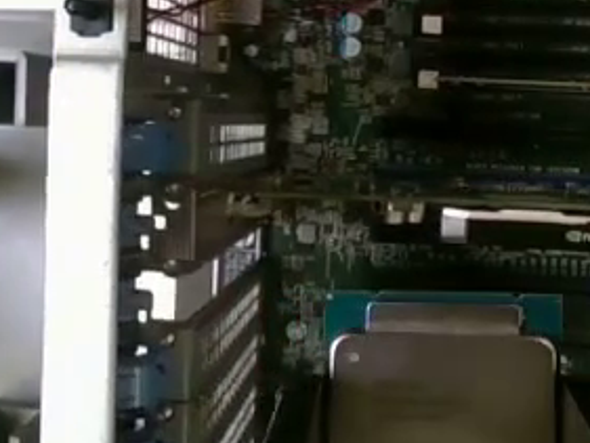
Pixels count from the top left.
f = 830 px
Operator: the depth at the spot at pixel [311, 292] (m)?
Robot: 0.339 meters
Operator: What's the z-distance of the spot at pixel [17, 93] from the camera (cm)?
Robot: 32.6 centimeters
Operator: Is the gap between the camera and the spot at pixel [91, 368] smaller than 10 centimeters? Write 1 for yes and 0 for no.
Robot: 0
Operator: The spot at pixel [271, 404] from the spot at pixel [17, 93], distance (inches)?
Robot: 6.2 inches
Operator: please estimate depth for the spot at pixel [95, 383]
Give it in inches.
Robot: 7.6 inches
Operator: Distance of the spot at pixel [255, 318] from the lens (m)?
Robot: 0.325 meters
